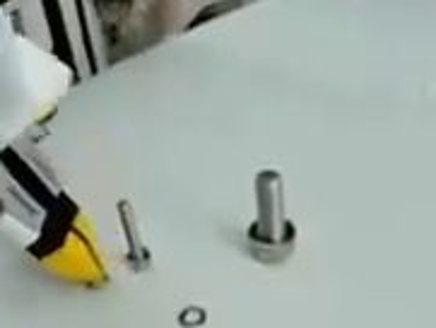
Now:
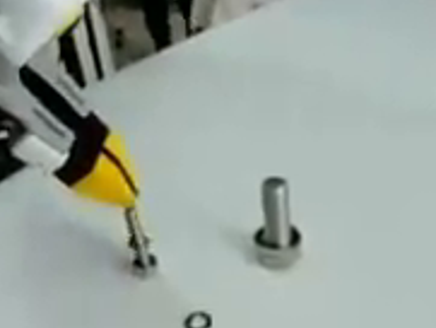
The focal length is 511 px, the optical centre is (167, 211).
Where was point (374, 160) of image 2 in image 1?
[369, 155]
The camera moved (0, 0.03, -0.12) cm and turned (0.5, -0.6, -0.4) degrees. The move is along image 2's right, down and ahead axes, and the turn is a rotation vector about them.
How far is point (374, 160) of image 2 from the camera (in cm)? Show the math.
Match in image 1: (369, 155)
Lens distortion: too large to triangulate
Estimated depth ≈ 47.8 cm
